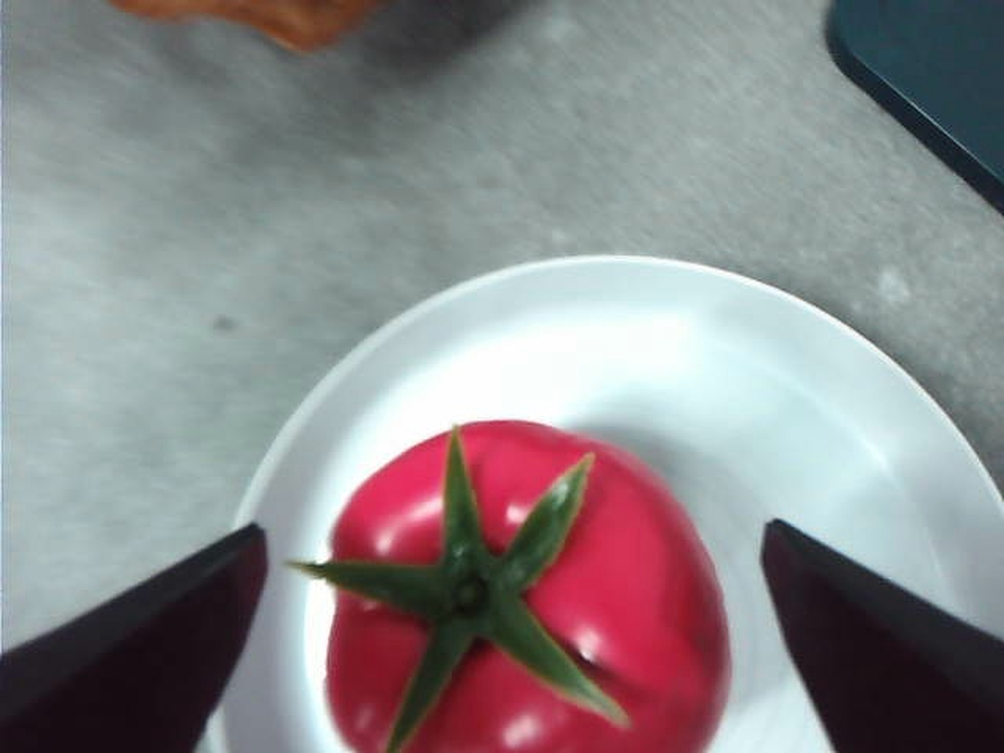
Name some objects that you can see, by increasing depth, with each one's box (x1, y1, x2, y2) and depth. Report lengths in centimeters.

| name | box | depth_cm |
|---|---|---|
| red tomato | [328, 420, 728, 753] | 11.9 |
| white plate | [210, 257, 1004, 753] | 17.9 |
| dark teal object | [827, 0, 1004, 212] | 18.9 |

